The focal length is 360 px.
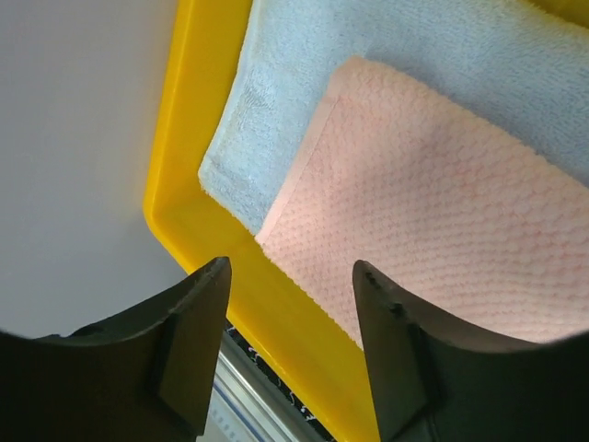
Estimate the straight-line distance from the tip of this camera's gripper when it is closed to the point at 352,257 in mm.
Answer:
59

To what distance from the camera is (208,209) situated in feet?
0.871

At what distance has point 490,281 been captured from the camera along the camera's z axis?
0.159 m

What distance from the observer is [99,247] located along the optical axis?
25.9 cm

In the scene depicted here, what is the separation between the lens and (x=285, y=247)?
0.216 metres

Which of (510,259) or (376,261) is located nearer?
(510,259)

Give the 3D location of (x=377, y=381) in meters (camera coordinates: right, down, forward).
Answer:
(0.024, 0.047, 0.107)

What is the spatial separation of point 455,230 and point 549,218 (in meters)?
0.036

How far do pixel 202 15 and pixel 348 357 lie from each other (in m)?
0.214

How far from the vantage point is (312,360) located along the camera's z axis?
228 millimetres

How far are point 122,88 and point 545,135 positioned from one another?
19.1cm

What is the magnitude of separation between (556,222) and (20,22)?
0.712 feet

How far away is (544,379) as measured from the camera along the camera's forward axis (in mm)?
41

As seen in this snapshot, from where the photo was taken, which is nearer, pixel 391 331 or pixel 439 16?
pixel 391 331

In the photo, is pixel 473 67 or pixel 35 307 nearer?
pixel 473 67

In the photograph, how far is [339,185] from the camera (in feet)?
0.617

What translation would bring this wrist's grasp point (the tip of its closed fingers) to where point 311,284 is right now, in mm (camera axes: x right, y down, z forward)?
(11, 17, 68)

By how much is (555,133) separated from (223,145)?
0.561ft

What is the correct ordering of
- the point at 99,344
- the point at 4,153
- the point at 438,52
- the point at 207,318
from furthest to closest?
1. the point at 4,153
2. the point at 438,52
3. the point at 207,318
4. the point at 99,344

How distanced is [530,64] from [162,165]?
19.5 cm

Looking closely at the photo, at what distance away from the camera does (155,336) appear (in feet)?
0.240

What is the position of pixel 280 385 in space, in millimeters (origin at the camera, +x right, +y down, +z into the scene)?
(-15, 152, 337)

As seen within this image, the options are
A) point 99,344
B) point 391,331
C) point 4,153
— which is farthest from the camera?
point 4,153

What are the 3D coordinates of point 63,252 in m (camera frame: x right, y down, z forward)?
(-0.154, 0.019, 0.235)

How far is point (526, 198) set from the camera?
0.457 ft

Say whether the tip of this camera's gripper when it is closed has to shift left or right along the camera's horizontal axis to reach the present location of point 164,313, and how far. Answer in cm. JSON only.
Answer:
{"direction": "left", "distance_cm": 3.0}

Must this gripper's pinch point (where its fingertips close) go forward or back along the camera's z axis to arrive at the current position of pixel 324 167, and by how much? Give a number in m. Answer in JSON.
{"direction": "forward", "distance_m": 0.039}
